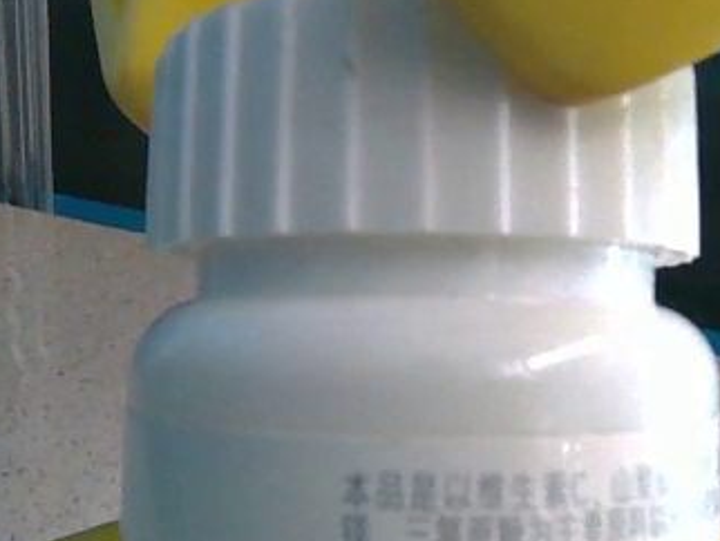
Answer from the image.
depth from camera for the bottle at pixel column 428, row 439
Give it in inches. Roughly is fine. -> 2 inches
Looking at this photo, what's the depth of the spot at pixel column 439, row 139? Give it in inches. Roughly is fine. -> 2 inches
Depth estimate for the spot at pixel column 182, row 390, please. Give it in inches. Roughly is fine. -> 2 inches
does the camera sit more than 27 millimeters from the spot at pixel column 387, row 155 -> Yes
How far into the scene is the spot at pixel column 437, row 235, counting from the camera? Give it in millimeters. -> 49 millimeters
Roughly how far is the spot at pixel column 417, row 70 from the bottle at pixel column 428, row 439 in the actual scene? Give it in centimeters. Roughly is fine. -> 2 centimeters
